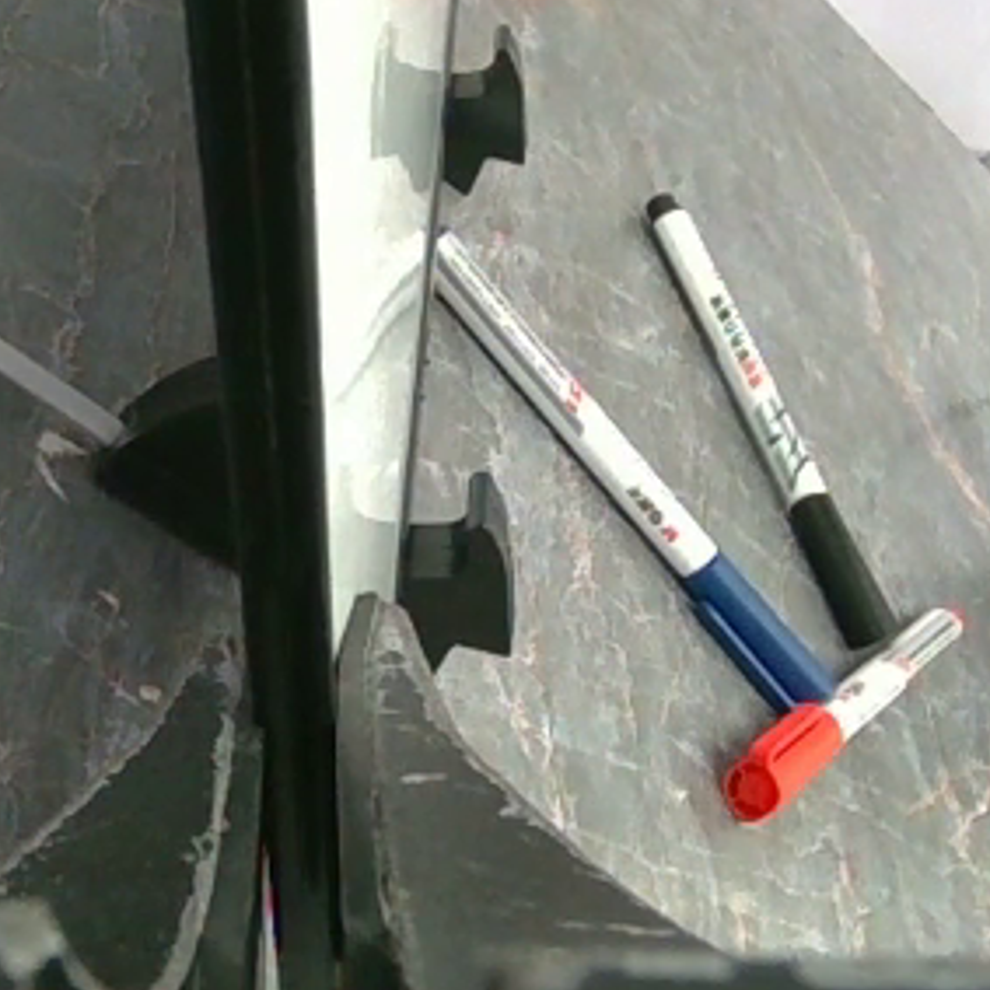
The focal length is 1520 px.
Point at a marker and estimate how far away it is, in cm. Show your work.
Location: (851, 589)
Opposite edges: (650, 204), (877, 638)
Apparent size = √((877 - 650)² + (638 - 204)²) = 490 px
Physical size ≈ 13.5 cm
Depth = focal length · physical size / apparent size = 1520 · 13.5 / 490 = 41.9 cm
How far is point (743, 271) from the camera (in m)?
0.466
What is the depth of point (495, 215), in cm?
37.6
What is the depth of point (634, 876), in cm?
27.2
